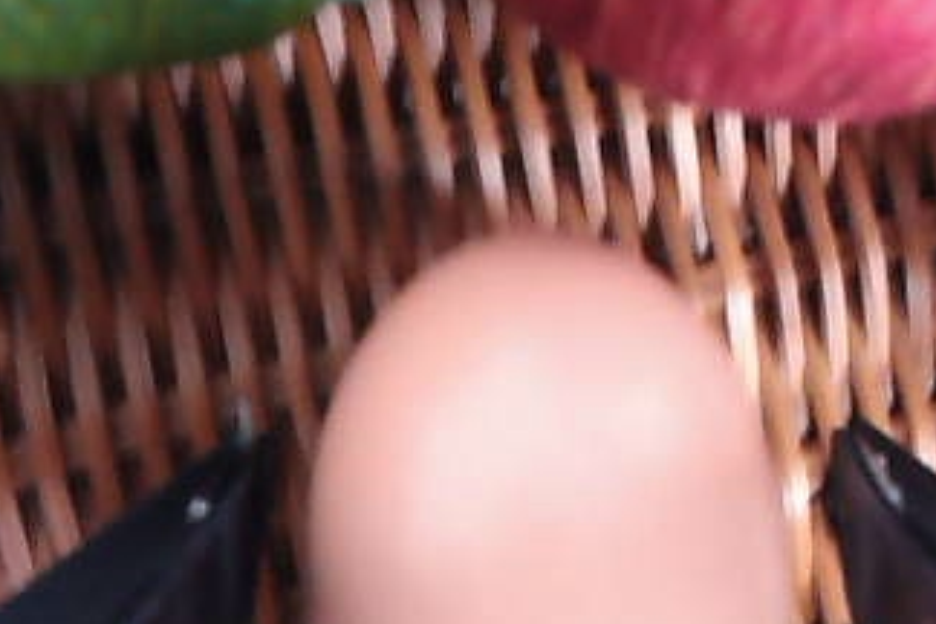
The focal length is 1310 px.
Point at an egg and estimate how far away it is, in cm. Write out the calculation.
Pixel: (550, 544)
Endpoints: (307, 540), (787, 540)
Span in pixels = 787 - 307 = 480 px
True span ≈ 4.1 cm
Depth = focal length * true span / span in pixels = 1310 * 4.1 / 480 = 11.2 cm
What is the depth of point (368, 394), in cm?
11.0
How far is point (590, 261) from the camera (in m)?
0.12
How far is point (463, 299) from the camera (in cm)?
11.1
